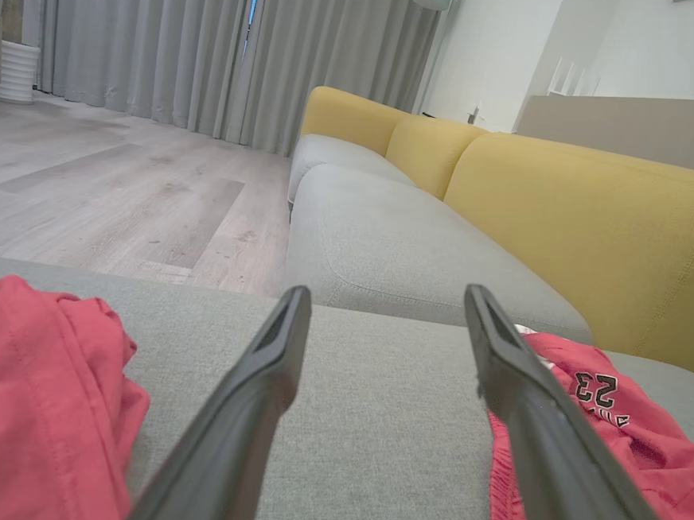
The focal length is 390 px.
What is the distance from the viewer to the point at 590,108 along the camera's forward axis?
1343mm

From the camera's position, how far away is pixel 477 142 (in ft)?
5.04

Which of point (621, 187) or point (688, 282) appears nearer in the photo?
point (688, 282)

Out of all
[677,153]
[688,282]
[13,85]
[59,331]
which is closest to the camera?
[59,331]

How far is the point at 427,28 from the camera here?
3317mm

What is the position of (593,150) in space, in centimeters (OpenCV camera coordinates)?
(67.0, -29.9, 99.8)

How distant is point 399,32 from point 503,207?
2.75m

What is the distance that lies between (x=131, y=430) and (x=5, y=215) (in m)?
1.37

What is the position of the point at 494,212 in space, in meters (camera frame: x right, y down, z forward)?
(0.486, -0.155, 1.242)

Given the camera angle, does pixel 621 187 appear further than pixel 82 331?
Yes

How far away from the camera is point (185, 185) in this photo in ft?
6.40

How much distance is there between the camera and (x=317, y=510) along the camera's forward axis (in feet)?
0.65

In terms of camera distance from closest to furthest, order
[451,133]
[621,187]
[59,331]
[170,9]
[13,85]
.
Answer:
[59,331] → [621,187] → [451,133] → [13,85] → [170,9]

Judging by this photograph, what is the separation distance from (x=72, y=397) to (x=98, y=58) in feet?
12.51

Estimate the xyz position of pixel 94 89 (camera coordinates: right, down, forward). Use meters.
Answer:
(-1.972, -1.339, 3.204)

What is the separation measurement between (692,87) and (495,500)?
1.69 m

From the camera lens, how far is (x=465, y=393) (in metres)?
0.32

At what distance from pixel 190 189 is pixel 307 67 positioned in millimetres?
1953

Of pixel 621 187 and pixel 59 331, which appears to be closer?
pixel 59 331

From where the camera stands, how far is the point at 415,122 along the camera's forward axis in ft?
7.53

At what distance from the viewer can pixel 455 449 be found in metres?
0.26

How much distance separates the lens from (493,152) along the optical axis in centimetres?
137.3

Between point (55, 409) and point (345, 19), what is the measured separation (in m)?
3.68
